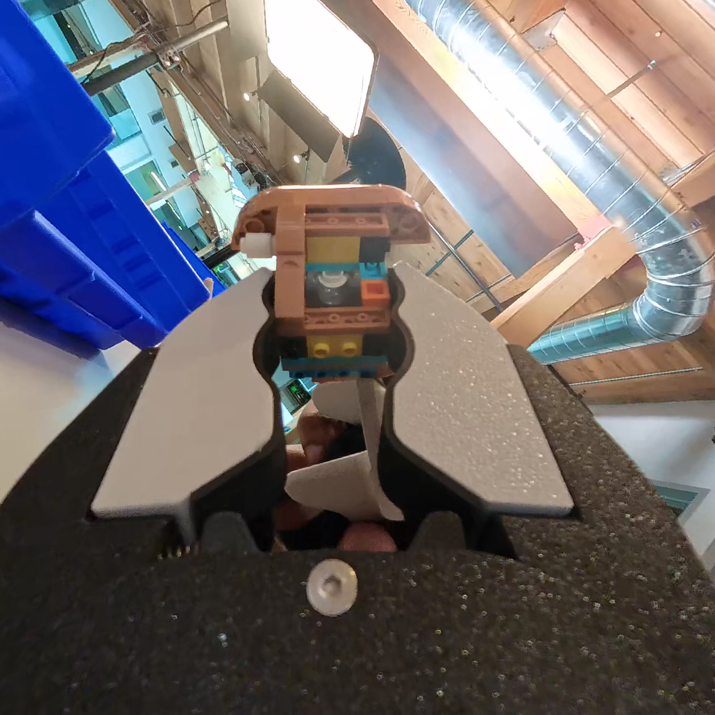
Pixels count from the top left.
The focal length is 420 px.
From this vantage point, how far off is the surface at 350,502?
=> Looks like 7.2 in.
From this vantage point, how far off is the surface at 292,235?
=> Looks like 4.5 in.
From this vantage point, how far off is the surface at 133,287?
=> Looks like 14.5 in.
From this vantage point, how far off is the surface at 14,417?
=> Looks like 6.8 in.
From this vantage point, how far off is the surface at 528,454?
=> Looks like 2.9 in.
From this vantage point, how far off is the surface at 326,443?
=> Looks like 9.2 in.
